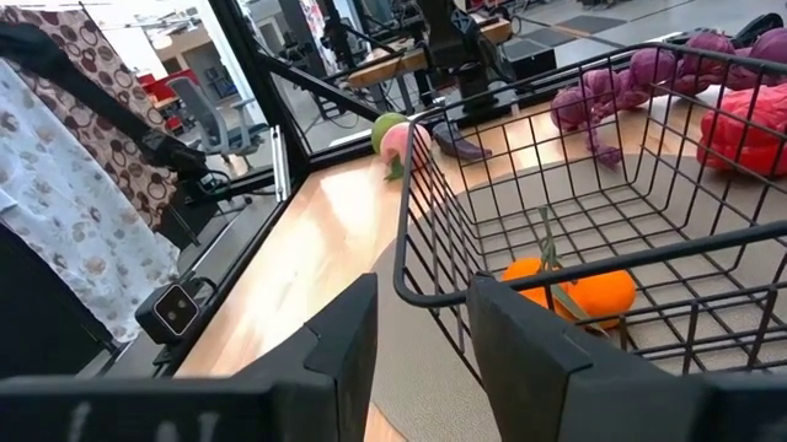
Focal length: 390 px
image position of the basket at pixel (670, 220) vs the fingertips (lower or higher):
higher
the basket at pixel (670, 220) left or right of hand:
right
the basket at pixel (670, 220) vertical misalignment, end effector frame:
down by 6.0 cm
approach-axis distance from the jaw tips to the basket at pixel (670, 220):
21.2 cm
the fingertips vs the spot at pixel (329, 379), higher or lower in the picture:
higher
